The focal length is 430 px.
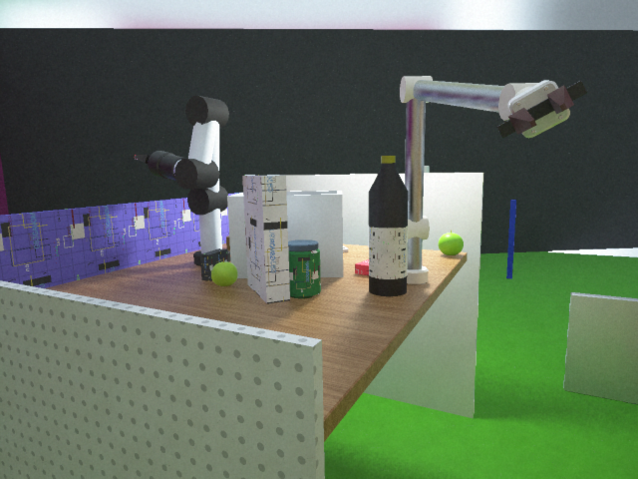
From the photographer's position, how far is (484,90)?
2.509ft

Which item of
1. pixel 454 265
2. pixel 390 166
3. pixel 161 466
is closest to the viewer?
pixel 161 466

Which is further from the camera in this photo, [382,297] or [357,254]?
[357,254]

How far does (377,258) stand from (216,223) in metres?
0.58

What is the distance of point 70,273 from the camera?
45.05 inches

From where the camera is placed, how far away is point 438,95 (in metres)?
0.89

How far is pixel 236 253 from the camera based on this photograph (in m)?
1.14

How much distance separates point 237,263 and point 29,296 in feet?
1.74

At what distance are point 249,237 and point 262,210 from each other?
0.15m

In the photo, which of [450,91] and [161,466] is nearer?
[161,466]

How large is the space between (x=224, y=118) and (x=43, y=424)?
35.33 inches

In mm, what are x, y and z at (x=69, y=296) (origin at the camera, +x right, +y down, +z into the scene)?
(-369, 85, 630)

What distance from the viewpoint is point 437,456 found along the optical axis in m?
1.54

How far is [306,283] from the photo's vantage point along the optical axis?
3.095 feet

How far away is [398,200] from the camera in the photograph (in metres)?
0.92

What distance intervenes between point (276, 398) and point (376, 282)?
0.53 meters

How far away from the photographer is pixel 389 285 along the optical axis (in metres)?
0.95

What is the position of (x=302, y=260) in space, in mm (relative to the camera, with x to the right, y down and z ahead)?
(-36, 47, 934)

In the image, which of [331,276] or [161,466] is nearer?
[161,466]

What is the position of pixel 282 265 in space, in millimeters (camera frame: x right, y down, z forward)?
(-79, 57, 922)

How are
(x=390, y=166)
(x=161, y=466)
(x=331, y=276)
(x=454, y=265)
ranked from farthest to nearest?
(x=454, y=265), (x=331, y=276), (x=390, y=166), (x=161, y=466)

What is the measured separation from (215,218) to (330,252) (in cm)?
40.2

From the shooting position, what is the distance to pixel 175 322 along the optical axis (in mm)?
522
